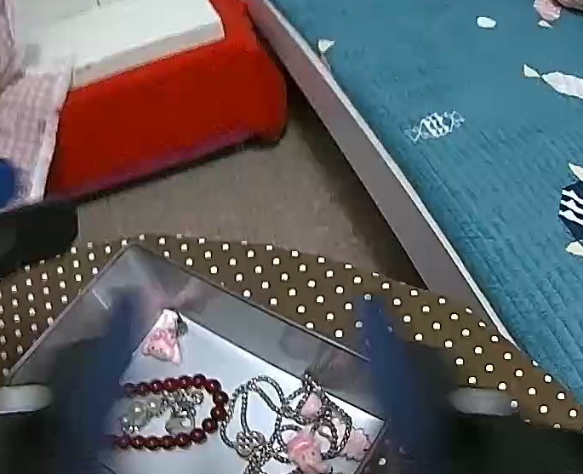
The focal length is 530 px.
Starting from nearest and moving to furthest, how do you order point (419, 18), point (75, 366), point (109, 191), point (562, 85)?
point (75, 366), point (562, 85), point (419, 18), point (109, 191)

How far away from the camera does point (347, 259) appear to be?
1.145m

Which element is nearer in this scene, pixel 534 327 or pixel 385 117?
pixel 534 327

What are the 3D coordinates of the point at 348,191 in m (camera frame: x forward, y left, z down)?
(1.260, -0.138, -0.107)

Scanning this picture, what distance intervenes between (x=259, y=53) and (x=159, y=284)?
101.5 cm

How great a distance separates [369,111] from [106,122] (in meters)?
0.624

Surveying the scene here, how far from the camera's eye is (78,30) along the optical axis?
3.829ft

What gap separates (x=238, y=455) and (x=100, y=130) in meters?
1.043

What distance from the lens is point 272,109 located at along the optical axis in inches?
50.12

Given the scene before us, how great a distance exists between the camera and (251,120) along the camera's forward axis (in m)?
1.275

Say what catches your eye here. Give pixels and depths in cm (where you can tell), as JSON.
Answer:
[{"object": "pink bunny charm", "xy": [159, 340], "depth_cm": 27.4}, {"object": "dark red bead bracelet", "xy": [175, 408]}]

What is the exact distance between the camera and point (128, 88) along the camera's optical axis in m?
1.086

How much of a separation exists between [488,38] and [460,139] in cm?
30.3

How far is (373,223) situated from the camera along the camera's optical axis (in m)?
1.196

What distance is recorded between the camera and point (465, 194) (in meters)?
0.681

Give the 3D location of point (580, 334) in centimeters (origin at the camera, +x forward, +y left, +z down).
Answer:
(53.4, -33.3, 12.0)

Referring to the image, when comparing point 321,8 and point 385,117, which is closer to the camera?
point 385,117

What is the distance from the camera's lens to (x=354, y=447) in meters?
0.234
